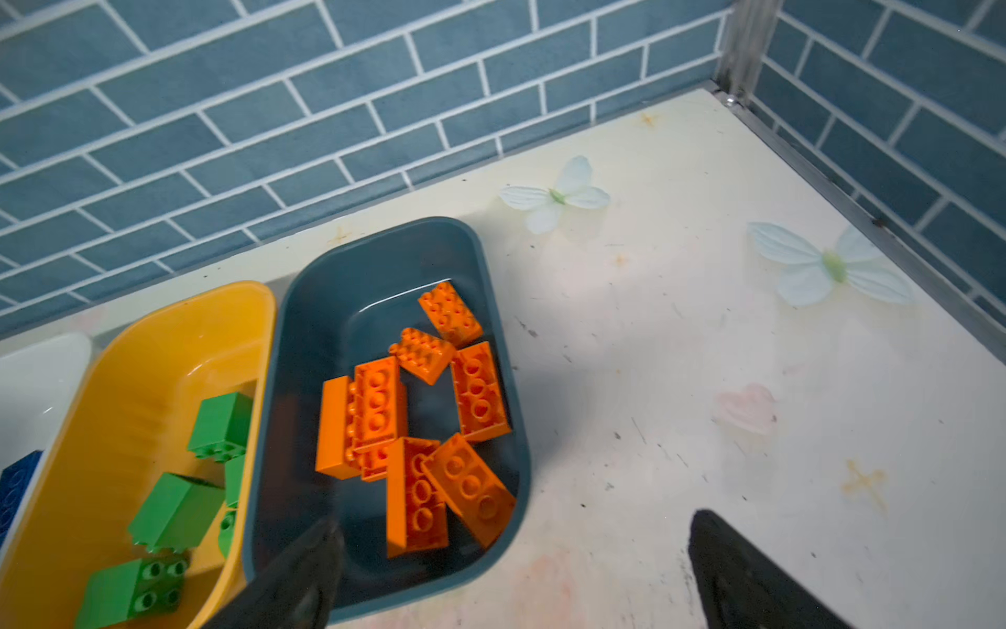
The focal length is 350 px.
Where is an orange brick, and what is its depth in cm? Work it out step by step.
Pixel: (477, 496)
Opposite edges: (450, 508), (492, 472)
Size in pixels = sqrt((492 - 450)**2 + (508 - 472)**2) = 55 px
Real size ~ 3.3 cm
Depth = focal length * real size / size in pixels = 350 * 3.3 / 55 = 21.0 cm
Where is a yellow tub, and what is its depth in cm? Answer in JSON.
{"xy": [190, 355], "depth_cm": 33.4}
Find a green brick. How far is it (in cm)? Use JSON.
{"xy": [173, 520], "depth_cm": 24.5}
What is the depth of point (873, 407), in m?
0.227
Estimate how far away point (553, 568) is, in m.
0.217
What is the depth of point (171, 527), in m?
0.245
